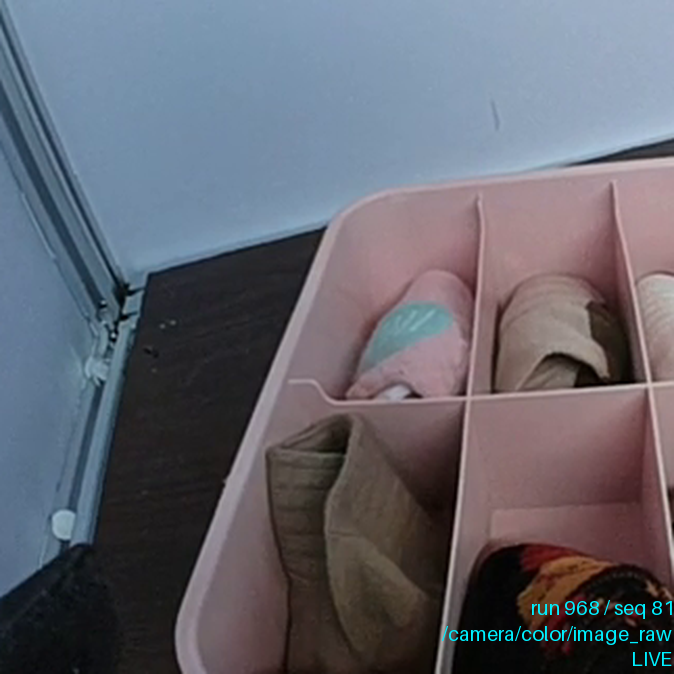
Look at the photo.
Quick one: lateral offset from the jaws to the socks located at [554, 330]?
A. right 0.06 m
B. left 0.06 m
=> A. right 0.06 m
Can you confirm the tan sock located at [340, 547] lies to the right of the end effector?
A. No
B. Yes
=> A. No
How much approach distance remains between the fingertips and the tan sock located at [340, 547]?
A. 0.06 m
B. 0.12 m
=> A. 0.06 m
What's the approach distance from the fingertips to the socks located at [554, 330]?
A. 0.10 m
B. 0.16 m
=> B. 0.16 m
